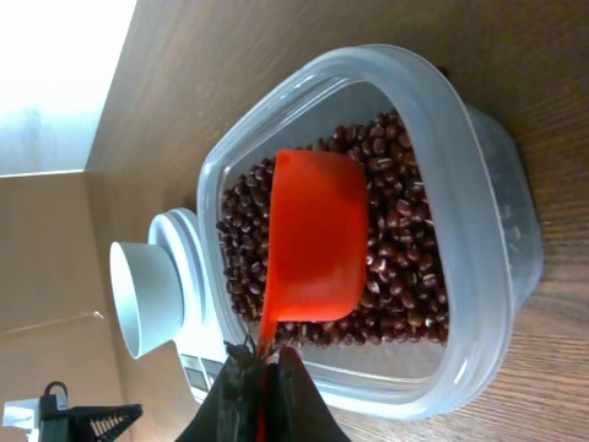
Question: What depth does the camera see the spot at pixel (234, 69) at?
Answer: 32.4 cm.

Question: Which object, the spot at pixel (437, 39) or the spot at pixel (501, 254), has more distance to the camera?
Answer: The spot at pixel (437, 39) is further.

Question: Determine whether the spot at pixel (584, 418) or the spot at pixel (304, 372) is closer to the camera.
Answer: Should be the spot at pixel (304, 372).

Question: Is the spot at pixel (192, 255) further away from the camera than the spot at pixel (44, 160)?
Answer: no

